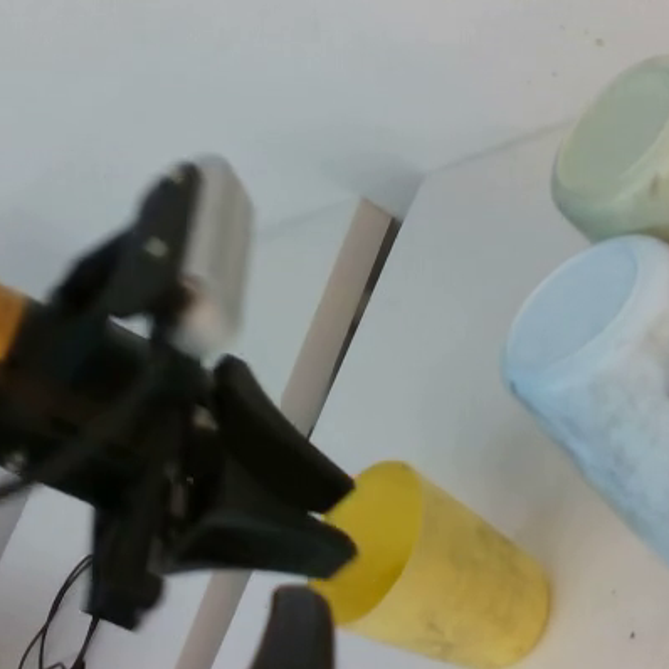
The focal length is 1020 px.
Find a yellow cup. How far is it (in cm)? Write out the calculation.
Pixel: (436, 585)
Edges: (387, 642), (476, 516)
Span in the image = √((476 - 387)² + (642 - 516)²) = 154 px
Physical span ≈ 6.7 cm
Depth = focal length × physical span / span in the image = 1020 × 6.7 / 154 = 44.4 cm
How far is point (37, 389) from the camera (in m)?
0.350
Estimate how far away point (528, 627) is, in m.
0.451
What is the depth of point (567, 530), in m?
0.472
